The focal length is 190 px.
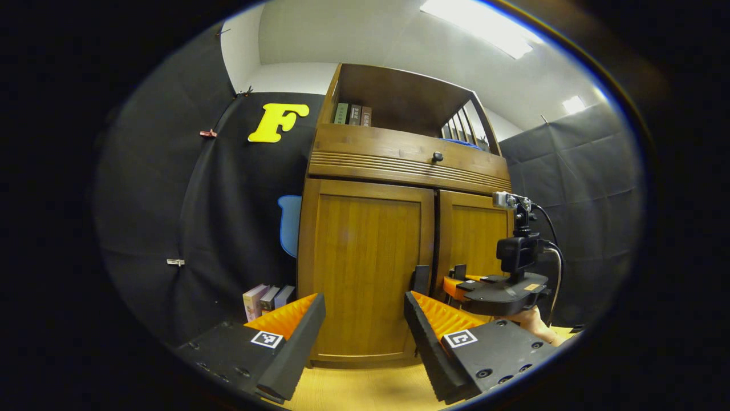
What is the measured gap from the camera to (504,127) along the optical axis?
1.856m

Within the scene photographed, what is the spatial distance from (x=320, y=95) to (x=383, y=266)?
1.138 metres

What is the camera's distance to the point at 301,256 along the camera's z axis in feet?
1.063

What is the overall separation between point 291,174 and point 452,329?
0.858m

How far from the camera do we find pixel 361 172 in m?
0.377

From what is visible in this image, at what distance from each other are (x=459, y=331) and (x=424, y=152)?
423mm

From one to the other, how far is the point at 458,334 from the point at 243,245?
0.852m

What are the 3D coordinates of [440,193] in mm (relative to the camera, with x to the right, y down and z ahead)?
(178, -37, 391)

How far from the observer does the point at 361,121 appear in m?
0.664

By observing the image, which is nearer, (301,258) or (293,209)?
(301,258)

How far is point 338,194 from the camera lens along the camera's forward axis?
36.2cm

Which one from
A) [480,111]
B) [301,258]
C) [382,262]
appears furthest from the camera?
[480,111]

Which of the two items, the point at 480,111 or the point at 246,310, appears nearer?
the point at 246,310

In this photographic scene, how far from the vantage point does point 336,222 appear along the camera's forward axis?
356 mm

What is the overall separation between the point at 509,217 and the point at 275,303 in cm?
72.4

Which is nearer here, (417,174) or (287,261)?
(417,174)

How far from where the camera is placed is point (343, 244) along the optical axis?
1.148 ft

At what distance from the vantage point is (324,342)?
0.996 feet

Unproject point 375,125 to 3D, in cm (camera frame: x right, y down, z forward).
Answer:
(6.5, -48.1, 84.5)

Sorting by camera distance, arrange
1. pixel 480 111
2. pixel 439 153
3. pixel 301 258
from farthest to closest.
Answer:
pixel 480 111 > pixel 439 153 > pixel 301 258

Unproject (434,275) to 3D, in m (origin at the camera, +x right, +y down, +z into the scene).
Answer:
(0.159, 0.171, 0.359)

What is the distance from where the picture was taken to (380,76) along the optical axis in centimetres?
56.8

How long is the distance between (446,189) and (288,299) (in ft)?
1.811
